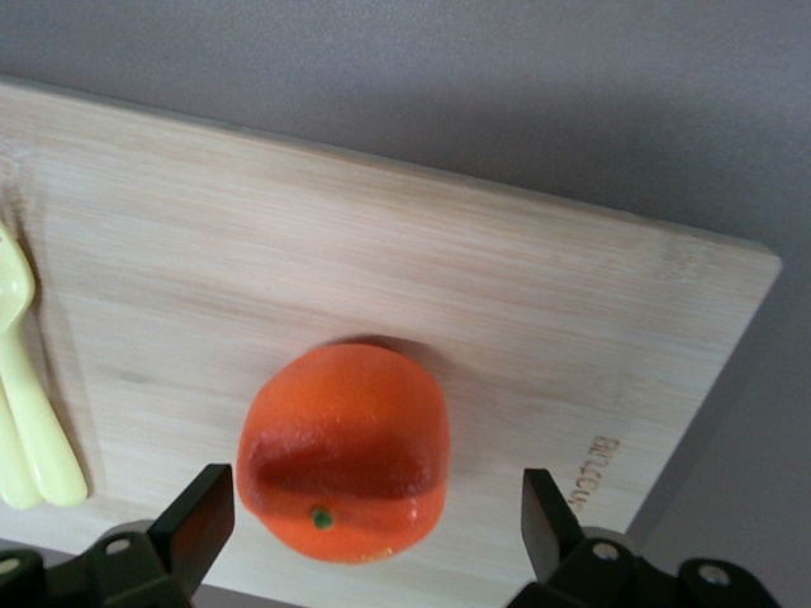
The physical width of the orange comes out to 7 centimetres.
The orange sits 14 centimetres from the camera.
